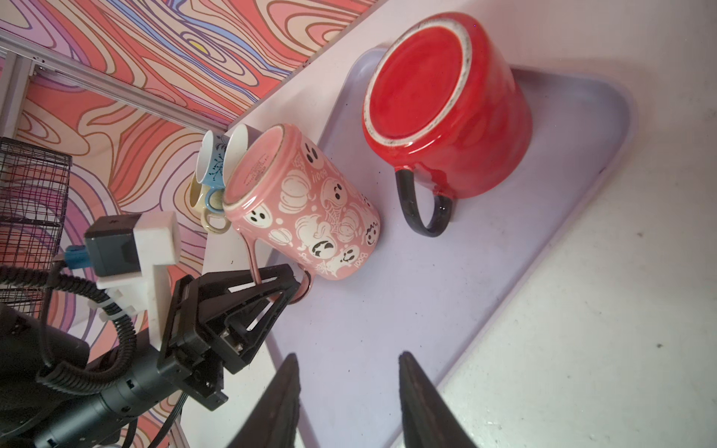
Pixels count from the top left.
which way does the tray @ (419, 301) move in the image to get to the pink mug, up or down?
up
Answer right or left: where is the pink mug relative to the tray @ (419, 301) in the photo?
left
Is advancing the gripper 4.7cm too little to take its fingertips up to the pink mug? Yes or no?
yes
